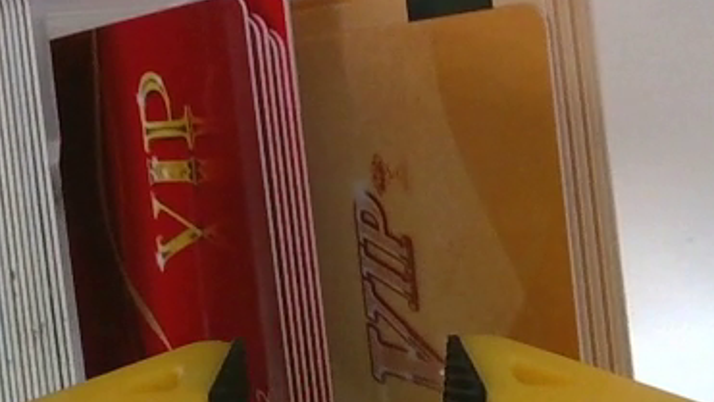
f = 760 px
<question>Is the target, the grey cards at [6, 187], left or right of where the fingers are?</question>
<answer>left</answer>
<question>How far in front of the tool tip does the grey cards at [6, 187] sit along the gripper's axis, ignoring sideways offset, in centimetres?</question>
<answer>1.5 centimetres</answer>
